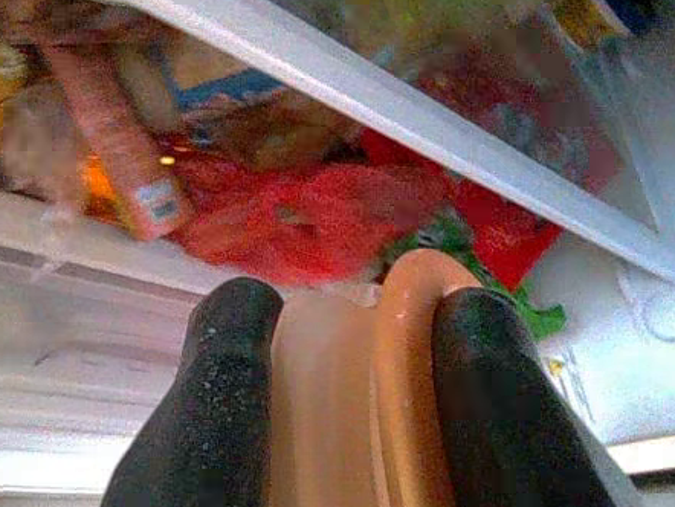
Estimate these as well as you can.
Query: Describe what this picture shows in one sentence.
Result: A gripper with two black fingers and a tan-orange rounded object between them points into a white compartment, possibly a fridge, filled with red bag-like material, something green and other packages.
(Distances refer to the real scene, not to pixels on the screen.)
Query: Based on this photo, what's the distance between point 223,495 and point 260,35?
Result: About 23.2 centimeters.
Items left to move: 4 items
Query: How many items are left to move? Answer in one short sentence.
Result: There are 4 items left to move.
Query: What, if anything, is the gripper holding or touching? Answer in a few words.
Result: A smooth, rounded tan-orange object
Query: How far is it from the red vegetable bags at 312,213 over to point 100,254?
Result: It comes to 15.1 centimeters.
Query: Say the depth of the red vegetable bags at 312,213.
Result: Close to 45.8 centimeters.
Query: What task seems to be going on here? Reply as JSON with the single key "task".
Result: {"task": "putting an item into or taking one out of a cluttered white storage compartment"}
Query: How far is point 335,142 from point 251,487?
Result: Around 43.4 centimeters, point to point.
